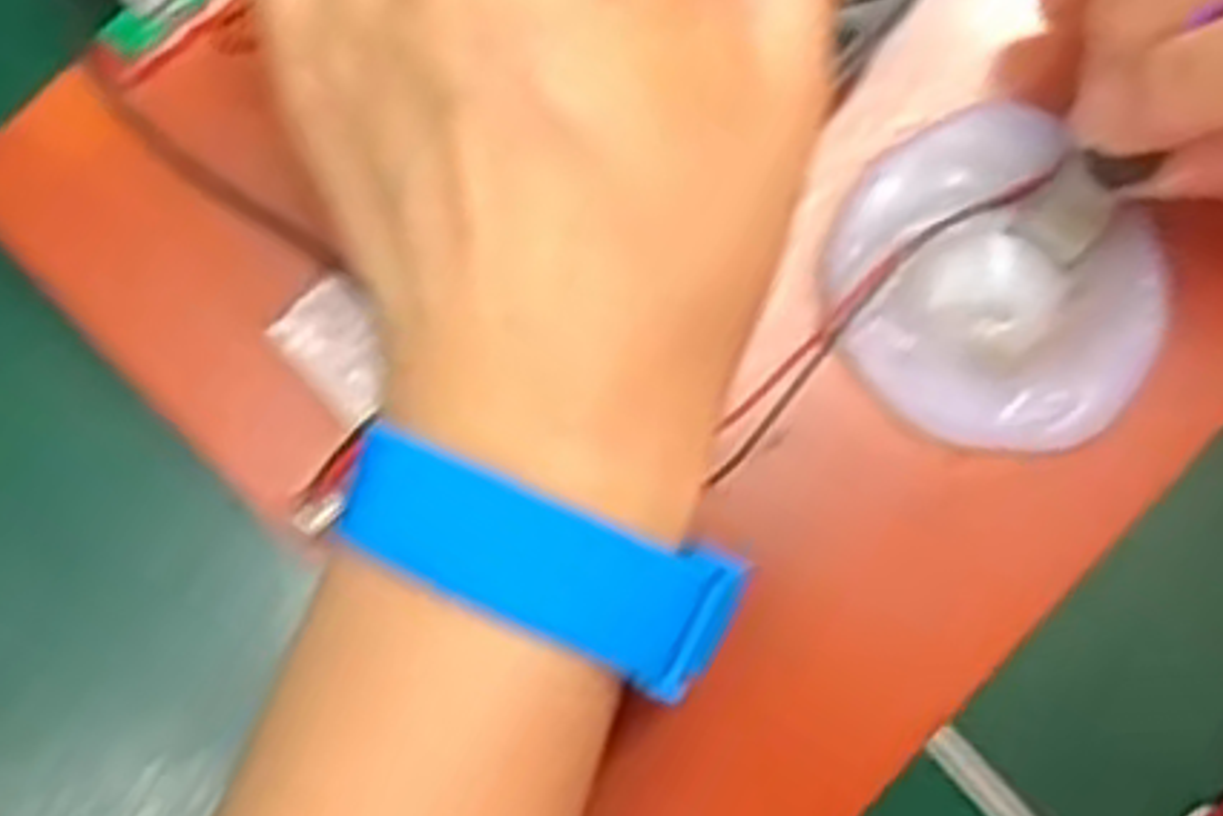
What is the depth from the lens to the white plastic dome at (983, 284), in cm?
29.6
